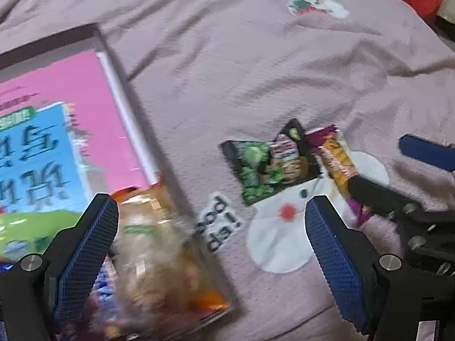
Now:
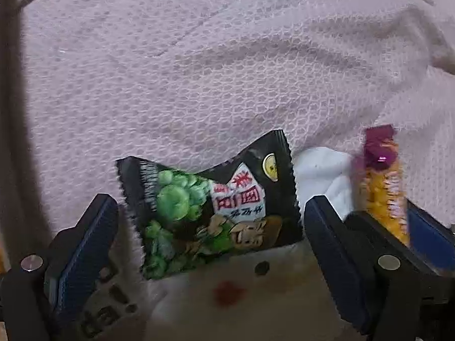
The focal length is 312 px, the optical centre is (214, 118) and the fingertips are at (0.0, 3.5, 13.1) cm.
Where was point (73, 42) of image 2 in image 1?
[172, 96]
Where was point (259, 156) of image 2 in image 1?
[288, 129]
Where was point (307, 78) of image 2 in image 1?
[303, 94]
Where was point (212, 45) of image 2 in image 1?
[251, 87]
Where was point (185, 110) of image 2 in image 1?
[246, 119]
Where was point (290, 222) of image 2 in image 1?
[312, 161]
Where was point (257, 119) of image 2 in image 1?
[283, 117]
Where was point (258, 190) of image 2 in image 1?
[292, 142]
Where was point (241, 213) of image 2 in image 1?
[286, 155]
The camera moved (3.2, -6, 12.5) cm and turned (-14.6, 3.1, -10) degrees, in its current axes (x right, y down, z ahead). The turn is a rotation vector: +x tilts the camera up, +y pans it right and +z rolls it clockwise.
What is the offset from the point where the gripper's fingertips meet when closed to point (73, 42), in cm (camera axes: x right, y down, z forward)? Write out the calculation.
In image 1: (172, 96)
Lens distortion: too large to triangulate
Depth by eye ≈ 15.2 cm
Right of the camera ≈ -7.6 cm
Down from the camera ≈ -4.1 cm
From the fingertips = (right, down, depth) - fingertips = (-7.6, -4.1, 15.2) - (0.0, 3.5, 13.1) = (-7.6, -7.6, 2.1) cm
Would the fingertips close on that exact spot? no
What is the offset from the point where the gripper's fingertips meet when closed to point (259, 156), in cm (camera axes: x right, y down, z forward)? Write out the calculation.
In image 1: (288, 129)
Lens distortion: small
With the camera's turn undone = (288, 129) rotated by (14.6, -3.1, 10) degrees = (276, 61)
Shift in y = 61 - 156 = -95 px
Pixels from centre = 61 - 118 = -57 px
Depth = (focal length * move down - pixels from centre * move ahead) / shift = (312 * (-6) - (-57) * 12.5) / (-95) = (-1872 - (-712.5)) / (-95) = -1159.5 / (-95) = 12.2 cm
Right of the camera = (x - centre x) * depth / focal length = (259 - 214) * 12.2 / 312 = 1.8 cm
Down from the camera = (y - centre y) * depth / focal length = (156 - 118) * 12.2 / 312 = 1.5 cm
From the fingertips = (right, down, depth) - fingertips = (1.8, 1.5, 12.2) - (0.0, 3.5, 13.1) = (1.8, -2.0, -0.9) cm
Would the fingertips close on that exact spot? no
